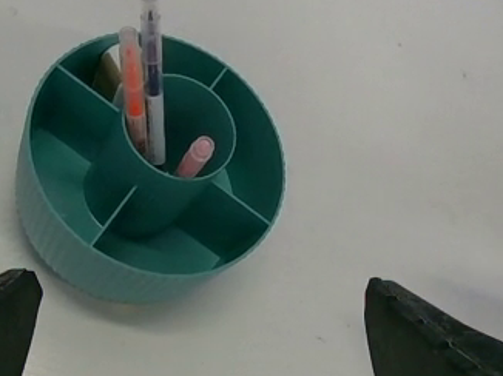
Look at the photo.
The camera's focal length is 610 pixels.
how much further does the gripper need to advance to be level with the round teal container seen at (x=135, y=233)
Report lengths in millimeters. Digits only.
143
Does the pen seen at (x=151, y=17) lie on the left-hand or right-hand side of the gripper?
left
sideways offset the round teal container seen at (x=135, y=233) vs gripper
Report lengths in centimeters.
left 4.8
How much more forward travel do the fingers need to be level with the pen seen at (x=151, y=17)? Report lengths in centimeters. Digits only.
16.4
